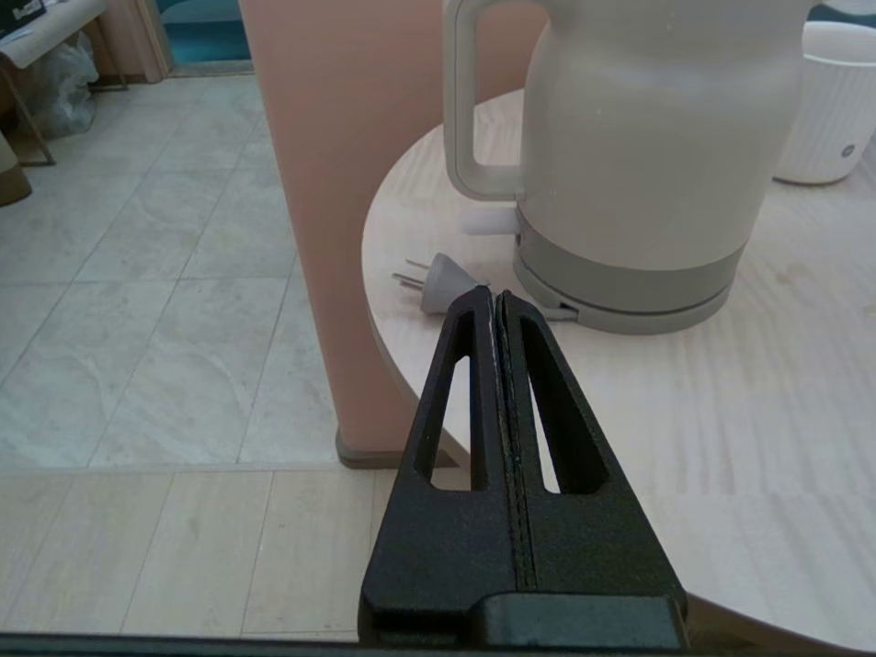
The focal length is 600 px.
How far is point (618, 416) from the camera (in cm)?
31.6
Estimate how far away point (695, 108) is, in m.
0.27
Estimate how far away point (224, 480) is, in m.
1.19
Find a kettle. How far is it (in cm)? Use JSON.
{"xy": [665, 76], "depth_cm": 26.6}
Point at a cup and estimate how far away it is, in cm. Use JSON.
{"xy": [837, 134], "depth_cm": 45.6}
